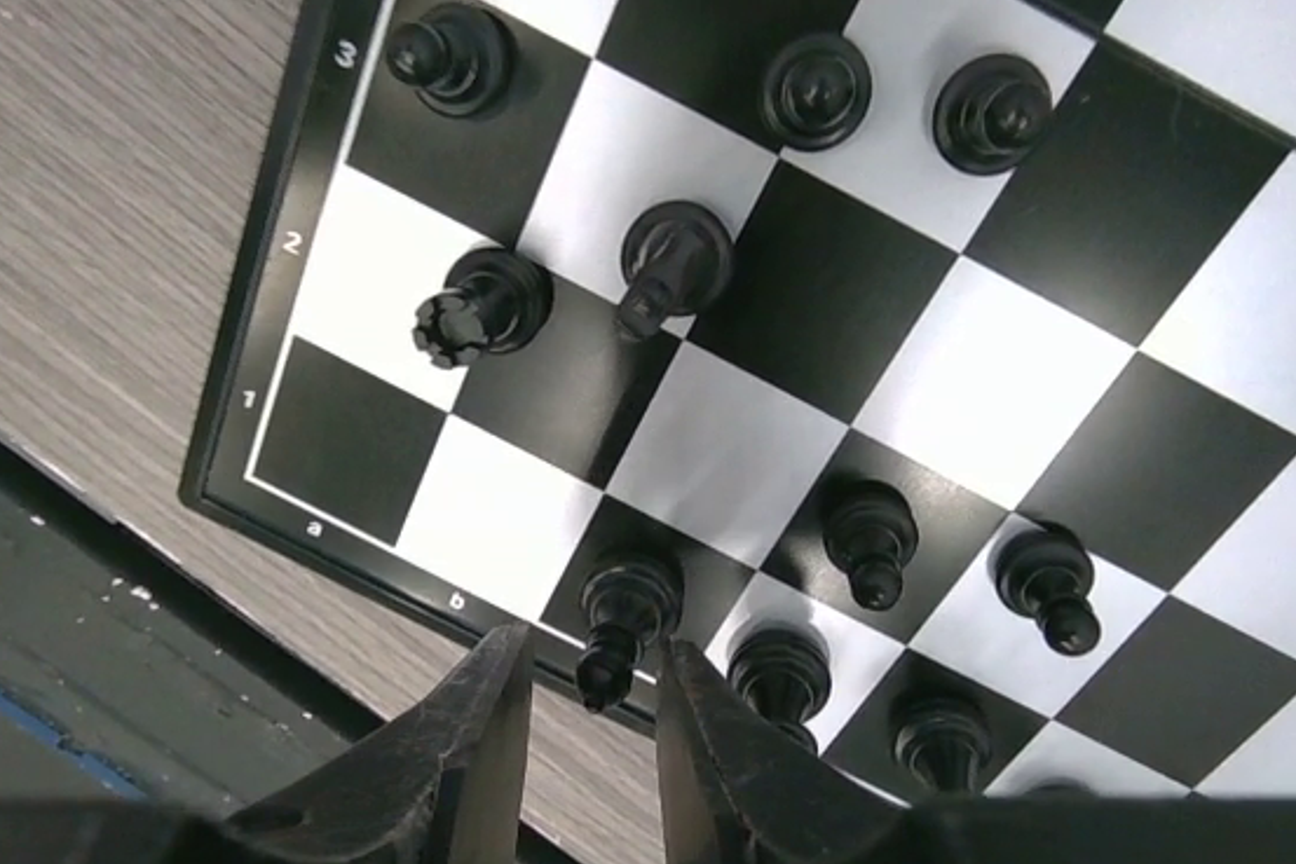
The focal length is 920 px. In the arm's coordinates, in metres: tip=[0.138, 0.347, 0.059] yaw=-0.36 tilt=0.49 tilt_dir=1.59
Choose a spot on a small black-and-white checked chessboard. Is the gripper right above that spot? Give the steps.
Small black-and-white checked chessboard: at (1095, 338)
Where the gripper would land: (589, 654)
Gap right in the picture ≈ 0.074 m
Gap up in the picture ≈ 0.050 m
Picture right, in the arm's axes = (cos(yaw), sin(yaw)) = (cos(-0.36), sin(-0.36)) = (0.936, -0.352)
Picture up, in the arm's axes = (-sin(yaw), cos(yaw)) = (0.352, 0.936)
Move = gap right × picture right + gap up × picture up = 0.074 × (0.936, -0.352) + 0.050 × (0.352, 0.936) = (0.087, 0.021) m
New position = tip + move = (0.138, 0.347) + (0.087, 0.021) = (0.225, 0.368) m
Length of the move = √(0.087² + 0.021²) = 0.089 m
Lined up (within 0.02 m)? 0.089 ≥ 0.02, so no
